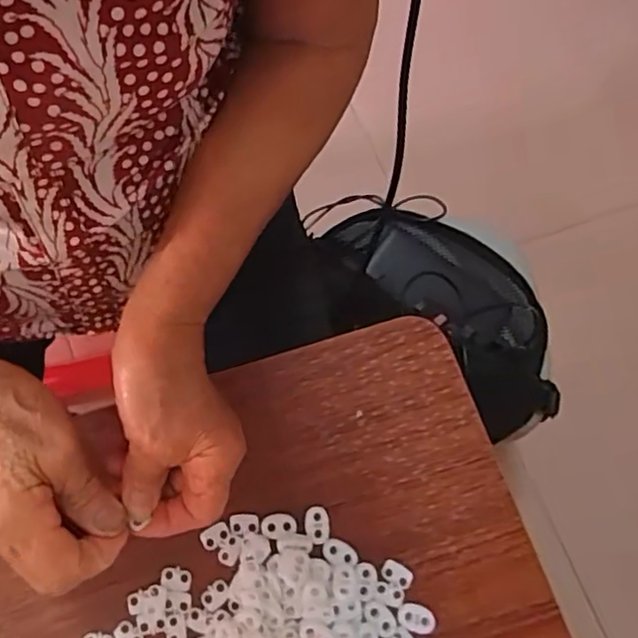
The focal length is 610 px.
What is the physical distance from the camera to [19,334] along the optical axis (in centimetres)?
39.2

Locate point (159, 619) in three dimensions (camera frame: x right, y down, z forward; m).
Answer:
(-0.102, 0.188, 0.380)

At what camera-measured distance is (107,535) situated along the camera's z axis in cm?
30.4

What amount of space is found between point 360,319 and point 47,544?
44.2 cm

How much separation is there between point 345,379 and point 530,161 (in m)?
1.906

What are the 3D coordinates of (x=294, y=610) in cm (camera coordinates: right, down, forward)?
(-1.8, 17.9, 38.9)

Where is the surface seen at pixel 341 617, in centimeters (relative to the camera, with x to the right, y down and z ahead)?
(1.0, 18.2, 39.2)

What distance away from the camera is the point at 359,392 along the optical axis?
0.444 m

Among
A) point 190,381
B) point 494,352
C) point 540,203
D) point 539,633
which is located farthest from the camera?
point 540,203

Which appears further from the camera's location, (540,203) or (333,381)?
(540,203)

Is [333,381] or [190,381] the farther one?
[333,381]

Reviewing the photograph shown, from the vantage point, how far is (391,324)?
1.497 feet

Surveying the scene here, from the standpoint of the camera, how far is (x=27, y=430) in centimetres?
27.7

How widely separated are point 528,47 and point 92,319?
2.056 metres

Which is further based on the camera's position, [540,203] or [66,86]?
[540,203]

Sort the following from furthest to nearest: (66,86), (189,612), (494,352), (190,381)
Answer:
1. (494,352)
2. (189,612)
3. (190,381)
4. (66,86)

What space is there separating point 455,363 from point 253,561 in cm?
19.4

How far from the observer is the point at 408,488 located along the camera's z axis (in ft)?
1.448

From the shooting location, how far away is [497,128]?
2.205 m

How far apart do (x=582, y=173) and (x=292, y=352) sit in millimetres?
1828

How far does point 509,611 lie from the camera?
0.423m

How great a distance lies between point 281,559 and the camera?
1.297ft
